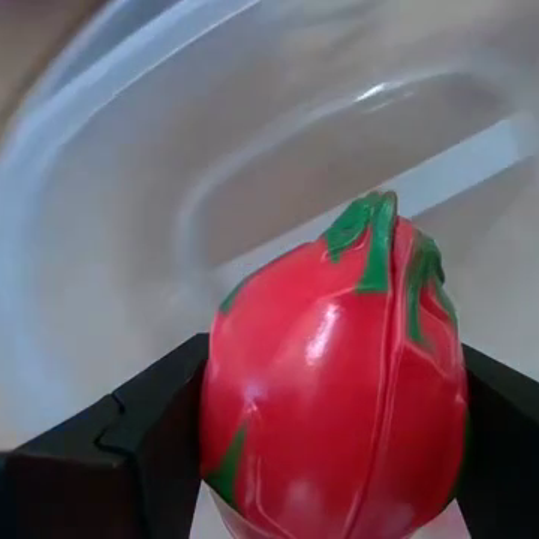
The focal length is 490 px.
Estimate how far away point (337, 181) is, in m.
0.13
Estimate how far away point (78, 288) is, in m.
0.13
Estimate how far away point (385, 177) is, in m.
0.13
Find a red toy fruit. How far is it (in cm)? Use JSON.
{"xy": [336, 393], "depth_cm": 7.0}
